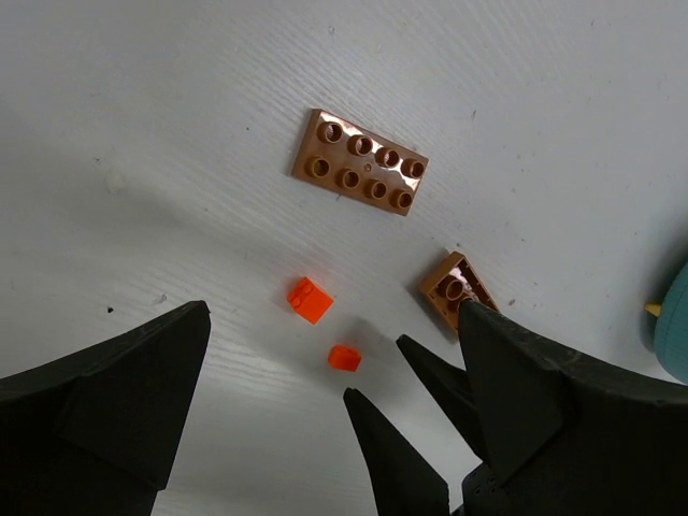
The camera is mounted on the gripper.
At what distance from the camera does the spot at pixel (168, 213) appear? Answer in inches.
7.0 in

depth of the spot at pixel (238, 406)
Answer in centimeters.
22.3 cm

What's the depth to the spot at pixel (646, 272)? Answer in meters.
0.347 m

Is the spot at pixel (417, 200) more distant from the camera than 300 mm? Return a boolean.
false

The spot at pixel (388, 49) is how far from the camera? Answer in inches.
7.6 in

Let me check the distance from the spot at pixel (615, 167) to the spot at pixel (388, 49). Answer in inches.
7.6 in

